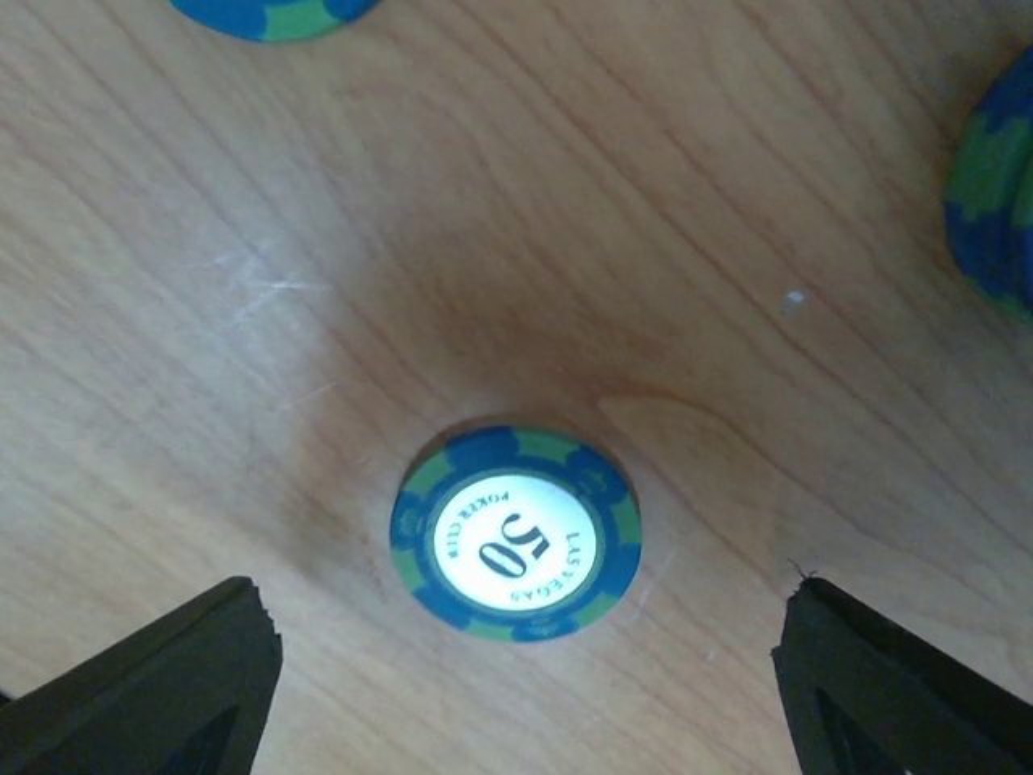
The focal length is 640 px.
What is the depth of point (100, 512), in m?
0.104
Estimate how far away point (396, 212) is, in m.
0.084
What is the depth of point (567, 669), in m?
0.112
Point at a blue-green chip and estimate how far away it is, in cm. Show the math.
Pixel: (514, 523)
Endpoints: (391, 533), (639, 533)
Span in pixels = 639 - 391 = 248 px
Actual span: about 3.9 cm
Distance = focal length * actual span / span in pixels = 640 * 3.9 / 248 = 10.1 cm
